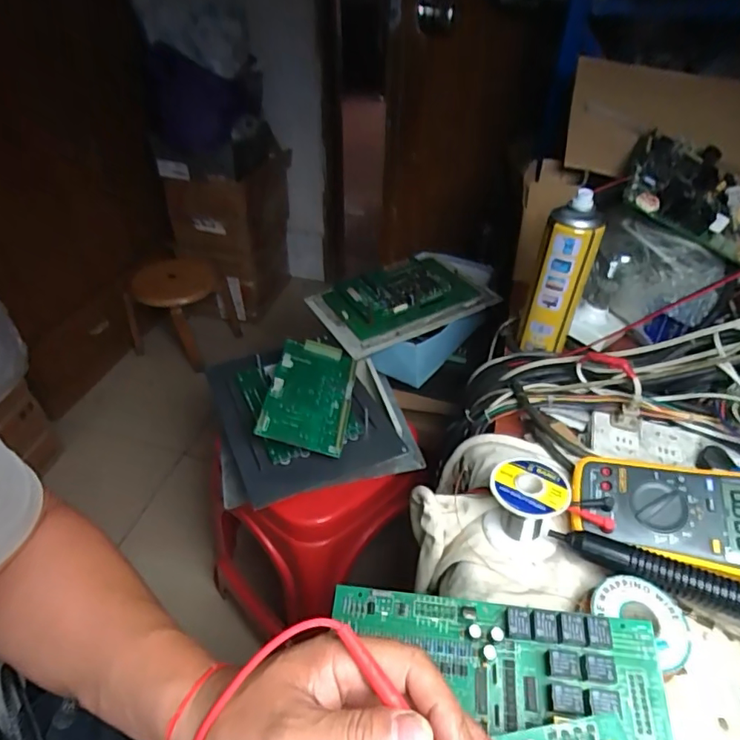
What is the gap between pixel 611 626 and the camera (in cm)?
36.5

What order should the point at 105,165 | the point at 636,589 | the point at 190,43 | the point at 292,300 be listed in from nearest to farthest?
the point at 636,589
the point at 190,43
the point at 105,165
the point at 292,300

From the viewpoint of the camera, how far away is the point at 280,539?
29.80 inches

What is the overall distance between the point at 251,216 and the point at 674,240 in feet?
3.741

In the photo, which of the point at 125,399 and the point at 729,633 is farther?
the point at 125,399

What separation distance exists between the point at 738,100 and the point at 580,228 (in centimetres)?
46.1

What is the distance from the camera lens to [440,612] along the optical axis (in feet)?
1.239

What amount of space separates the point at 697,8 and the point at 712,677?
100.2 centimetres

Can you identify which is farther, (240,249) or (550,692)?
(240,249)

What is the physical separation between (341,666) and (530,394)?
41.9 centimetres

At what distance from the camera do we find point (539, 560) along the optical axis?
1.450 feet

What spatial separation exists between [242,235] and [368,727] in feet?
4.812

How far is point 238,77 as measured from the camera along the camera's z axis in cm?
119.5

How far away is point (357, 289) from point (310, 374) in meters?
0.248

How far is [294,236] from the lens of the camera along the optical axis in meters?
1.910

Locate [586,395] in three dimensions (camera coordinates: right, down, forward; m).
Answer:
(0.249, 0.029, 0.581)

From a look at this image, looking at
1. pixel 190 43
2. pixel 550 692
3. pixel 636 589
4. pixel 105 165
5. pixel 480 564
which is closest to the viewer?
pixel 550 692

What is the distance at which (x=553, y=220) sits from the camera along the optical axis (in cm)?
59.3

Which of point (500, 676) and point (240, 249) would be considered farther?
point (240, 249)

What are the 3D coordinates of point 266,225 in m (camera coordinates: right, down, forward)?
(-0.318, -0.443, 1.518)

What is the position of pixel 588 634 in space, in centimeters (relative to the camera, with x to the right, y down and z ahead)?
(15.0, 18.2, 35.0)

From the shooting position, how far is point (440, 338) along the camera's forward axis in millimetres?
867

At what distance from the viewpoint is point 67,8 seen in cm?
116.2
